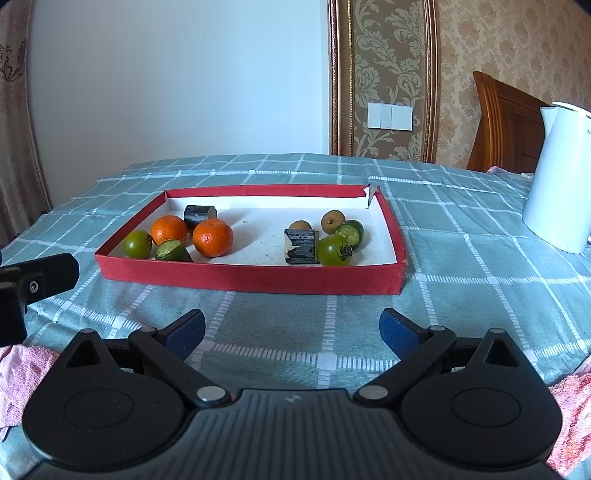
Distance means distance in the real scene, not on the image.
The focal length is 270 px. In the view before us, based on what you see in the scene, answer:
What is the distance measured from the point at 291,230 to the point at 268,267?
60 mm

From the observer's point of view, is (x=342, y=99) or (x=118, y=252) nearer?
(x=118, y=252)

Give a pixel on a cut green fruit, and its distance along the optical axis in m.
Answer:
(350, 232), 0.282 m

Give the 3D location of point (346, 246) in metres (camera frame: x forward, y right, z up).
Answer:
(0.250, 0.049, 0.000)

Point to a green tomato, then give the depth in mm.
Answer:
(333, 250), 250 mm

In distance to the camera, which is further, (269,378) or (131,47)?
(131,47)

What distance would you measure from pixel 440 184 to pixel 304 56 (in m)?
0.644

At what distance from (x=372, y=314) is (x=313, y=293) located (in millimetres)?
54

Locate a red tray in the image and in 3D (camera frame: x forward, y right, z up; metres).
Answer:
(251,279), at (0.230, -0.035, -0.028)

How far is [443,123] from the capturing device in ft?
2.933

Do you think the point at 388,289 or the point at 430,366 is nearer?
the point at 430,366

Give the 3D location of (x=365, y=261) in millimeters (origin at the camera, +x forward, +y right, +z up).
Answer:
(277, 74, -15)

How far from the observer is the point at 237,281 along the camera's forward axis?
9.17 inches

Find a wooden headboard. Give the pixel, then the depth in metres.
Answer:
(506, 122), 0.793 metres

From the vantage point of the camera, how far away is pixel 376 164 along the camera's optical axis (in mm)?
605

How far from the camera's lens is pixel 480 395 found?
0.154 feet

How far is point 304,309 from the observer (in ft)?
0.737

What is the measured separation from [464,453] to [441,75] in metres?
1.156

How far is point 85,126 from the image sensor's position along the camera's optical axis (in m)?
0.768

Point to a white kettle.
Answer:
(562, 177)

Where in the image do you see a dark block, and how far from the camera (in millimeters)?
(200, 215), 311 millimeters

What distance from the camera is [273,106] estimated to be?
0.856 metres

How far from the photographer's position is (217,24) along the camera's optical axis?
2.226 feet
